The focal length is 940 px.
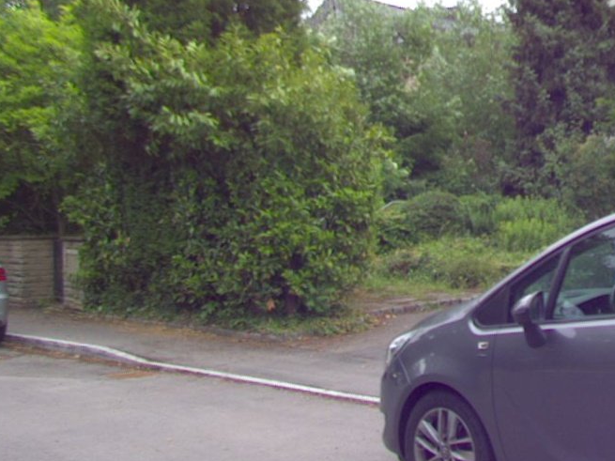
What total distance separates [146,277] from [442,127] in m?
10.7

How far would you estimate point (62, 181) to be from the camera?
18.7 m

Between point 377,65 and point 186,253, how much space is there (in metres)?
12.8

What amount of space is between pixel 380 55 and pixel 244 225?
12.5 m

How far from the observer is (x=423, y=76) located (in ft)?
81.1

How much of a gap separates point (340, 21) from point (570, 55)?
799 centimetres

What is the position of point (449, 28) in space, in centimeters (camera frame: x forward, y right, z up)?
(2643, 399, 561)

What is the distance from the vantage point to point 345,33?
23049 mm

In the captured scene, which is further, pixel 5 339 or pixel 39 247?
pixel 39 247

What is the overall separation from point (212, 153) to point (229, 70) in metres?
0.99

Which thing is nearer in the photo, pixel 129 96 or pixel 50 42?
pixel 129 96

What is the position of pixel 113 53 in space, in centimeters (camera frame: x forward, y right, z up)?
(1252, -235, 216)

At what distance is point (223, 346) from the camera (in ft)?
38.0

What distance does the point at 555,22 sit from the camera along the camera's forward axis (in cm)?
1728

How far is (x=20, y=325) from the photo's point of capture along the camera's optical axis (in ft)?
49.3

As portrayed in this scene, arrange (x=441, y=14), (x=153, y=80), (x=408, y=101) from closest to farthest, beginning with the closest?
1. (x=153, y=80)
2. (x=408, y=101)
3. (x=441, y=14)

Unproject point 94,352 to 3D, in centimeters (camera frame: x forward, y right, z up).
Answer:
(1158, -235, -135)

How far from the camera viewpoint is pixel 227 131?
12.0 metres

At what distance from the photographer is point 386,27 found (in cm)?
2325

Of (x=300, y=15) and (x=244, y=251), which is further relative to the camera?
(x=300, y=15)

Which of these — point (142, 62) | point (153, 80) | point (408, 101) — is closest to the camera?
point (142, 62)

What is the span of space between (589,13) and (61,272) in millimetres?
10349

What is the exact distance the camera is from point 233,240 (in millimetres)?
12035
